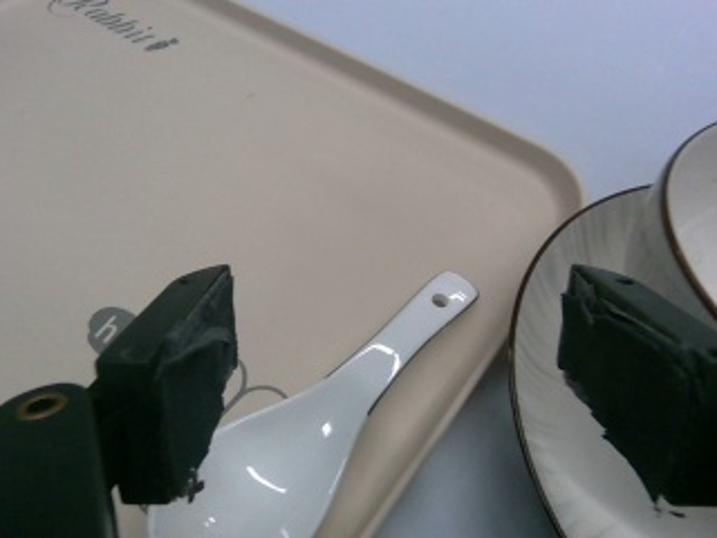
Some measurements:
depth reading for the spoon @ column 321, row 431	15.4cm.
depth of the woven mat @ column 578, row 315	Can't see any woven mat.
